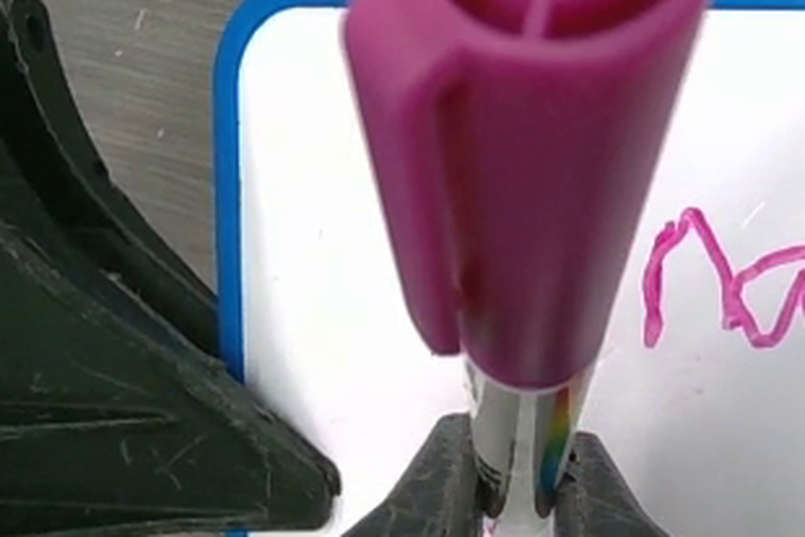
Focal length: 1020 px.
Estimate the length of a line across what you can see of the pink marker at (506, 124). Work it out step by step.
True size ~ 1.5 cm
Opposite edges: (354, 76), (652, 170)
Size in pixels = sqrt((652 - 354)**2 + (170 - 76)**2) = 312 px
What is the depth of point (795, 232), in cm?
16.0
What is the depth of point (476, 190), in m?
0.05
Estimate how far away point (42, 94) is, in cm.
20.7
